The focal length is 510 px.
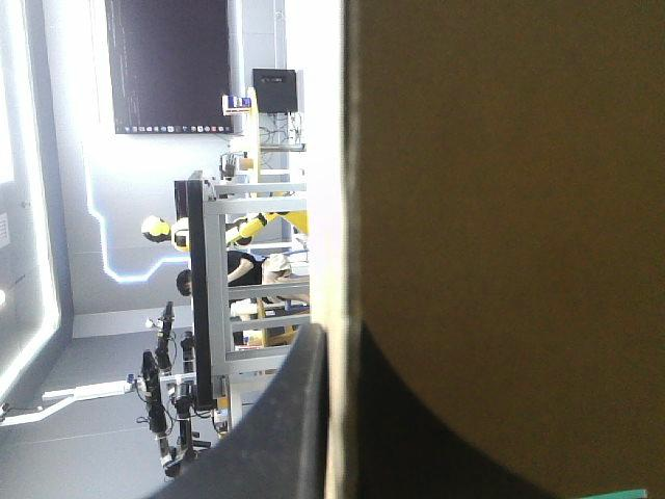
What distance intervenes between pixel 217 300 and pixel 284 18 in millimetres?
3936

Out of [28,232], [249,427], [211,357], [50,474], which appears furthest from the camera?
[28,232]

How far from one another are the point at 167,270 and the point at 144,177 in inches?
39.49

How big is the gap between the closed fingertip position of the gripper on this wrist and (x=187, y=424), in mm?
2008

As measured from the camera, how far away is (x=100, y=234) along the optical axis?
5.218m

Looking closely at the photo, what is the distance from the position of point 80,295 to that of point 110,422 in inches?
80.48

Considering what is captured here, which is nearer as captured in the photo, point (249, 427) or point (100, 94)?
point (249, 427)

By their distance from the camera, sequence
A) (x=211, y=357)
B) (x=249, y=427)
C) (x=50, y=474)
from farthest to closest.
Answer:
(x=50, y=474) → (x=211, y=357) → (x=249, y=427)

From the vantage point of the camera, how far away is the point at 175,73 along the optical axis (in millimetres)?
4927

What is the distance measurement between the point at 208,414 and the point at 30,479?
2.097m

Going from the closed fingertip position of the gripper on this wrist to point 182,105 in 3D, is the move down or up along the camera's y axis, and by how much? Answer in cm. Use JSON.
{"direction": "up", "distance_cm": 118.0}

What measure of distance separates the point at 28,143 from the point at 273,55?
2.388 m

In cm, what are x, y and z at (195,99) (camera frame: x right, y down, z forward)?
(-128.2, -121.1, 499.9)

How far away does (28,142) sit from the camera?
470.7cm

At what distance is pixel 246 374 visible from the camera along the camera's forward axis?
188.5 centimetres

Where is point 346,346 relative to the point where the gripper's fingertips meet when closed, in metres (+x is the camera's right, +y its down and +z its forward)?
(0.002, -0.007, -0.019)

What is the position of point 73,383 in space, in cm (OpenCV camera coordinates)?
(-221.6, 138.5, 451.4)

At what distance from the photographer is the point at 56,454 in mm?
3411

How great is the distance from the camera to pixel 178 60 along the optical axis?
491.0 cm

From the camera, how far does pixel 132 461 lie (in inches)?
131.78

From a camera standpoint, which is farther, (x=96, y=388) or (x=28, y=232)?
(x=28, y=232)

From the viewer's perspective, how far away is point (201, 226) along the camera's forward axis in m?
1.624

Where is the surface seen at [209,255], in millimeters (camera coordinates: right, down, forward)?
(-382, 100, 1651)

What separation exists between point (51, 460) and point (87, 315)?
85.95 inches

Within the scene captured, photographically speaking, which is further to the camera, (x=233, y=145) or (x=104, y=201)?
(x=104, y=201)

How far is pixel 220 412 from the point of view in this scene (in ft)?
6.485

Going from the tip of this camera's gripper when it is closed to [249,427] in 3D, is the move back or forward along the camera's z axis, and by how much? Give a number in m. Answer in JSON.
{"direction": "back", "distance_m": 0.044}
